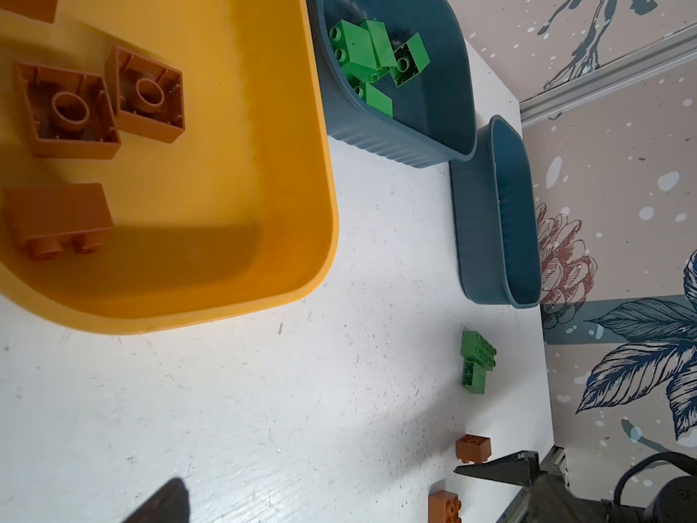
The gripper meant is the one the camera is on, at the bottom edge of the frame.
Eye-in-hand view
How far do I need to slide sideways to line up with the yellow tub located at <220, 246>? The lateral move that lines the hand up with the yellow tub located at <220, 246> is 3.4 inches left.
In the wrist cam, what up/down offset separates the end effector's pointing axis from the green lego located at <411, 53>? In gripper coordinates, the vertical delta from the gripper's pointing axis to the green lego located at <411, 53> is 5.2 inches up.
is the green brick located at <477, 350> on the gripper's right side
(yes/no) Yes.
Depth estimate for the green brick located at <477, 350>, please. The green brick located at <477, 350> has a depth from the camera of 18.2 inches.
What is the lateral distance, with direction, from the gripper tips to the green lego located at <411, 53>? With respect to the gripper tips, the lateral displacement of the green lego located at <411, 53> is 2.4 inches right.
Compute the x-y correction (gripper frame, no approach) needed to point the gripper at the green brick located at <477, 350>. The sideways and vertical offset from the gripper's axis to the green brick located at <477, 350> is 6.3 inches right and 7.2 inches down.
